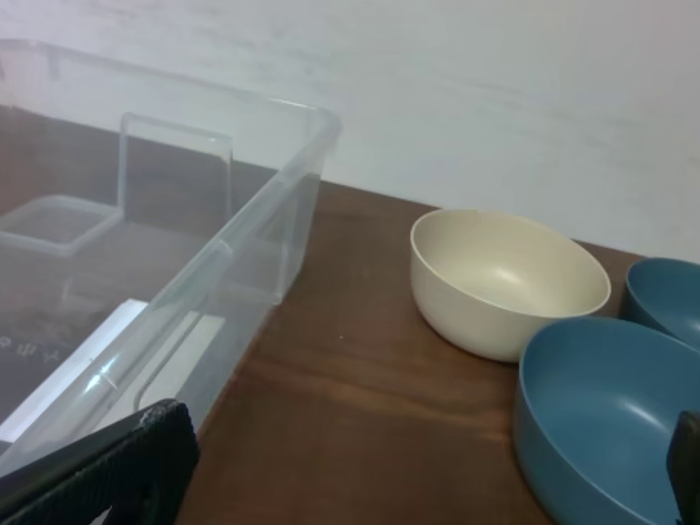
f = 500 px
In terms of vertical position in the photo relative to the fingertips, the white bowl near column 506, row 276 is further up.
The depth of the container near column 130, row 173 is 0.414 m.
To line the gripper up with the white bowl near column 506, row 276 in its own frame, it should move 0.077 m right and 0.140 m down.
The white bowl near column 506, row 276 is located 0.402 m from the end effector's fingertips.
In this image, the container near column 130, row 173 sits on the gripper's left.
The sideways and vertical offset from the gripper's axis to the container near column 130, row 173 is 0.249 m left and 0.030 m down.
